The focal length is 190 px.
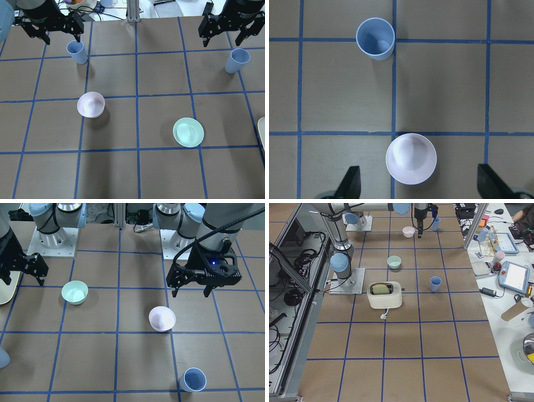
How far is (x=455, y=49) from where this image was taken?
1.631ft

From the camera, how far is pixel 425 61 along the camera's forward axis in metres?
0.50

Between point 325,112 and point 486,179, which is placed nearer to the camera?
point 486,179

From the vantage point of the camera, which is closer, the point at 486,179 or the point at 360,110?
the point at 486,179

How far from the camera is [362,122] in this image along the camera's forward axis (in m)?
0.49

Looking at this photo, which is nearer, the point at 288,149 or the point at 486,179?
the point at 486,179

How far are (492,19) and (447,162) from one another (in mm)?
389

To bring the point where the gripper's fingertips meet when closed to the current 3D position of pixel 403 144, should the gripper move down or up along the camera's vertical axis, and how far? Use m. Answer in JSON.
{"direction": "down", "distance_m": 0.057}

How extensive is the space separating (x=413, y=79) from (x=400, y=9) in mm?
185

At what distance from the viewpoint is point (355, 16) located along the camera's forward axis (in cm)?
49.5

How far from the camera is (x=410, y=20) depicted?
49.6 cm

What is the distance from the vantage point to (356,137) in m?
0.49

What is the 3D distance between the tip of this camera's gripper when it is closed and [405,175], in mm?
335

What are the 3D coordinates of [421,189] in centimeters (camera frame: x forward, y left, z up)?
(49.4, -5.0, -23.0)

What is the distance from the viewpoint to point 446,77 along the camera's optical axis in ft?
1.63

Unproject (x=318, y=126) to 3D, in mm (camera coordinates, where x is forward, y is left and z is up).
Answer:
(493, 216, -67)

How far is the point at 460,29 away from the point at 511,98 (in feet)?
0.72

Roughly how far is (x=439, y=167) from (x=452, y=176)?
42 mm

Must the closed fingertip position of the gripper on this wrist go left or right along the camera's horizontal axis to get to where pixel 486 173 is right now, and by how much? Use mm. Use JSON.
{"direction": "right", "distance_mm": 44}

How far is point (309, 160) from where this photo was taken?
492 mm

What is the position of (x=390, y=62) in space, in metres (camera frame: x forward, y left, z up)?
(0.496, 0.031, 0.097)

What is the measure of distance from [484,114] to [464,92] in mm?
79

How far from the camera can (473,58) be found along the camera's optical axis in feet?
1.63

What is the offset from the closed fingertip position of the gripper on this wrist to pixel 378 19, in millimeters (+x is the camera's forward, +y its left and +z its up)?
(231, 62, 223)

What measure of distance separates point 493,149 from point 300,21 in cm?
59.6
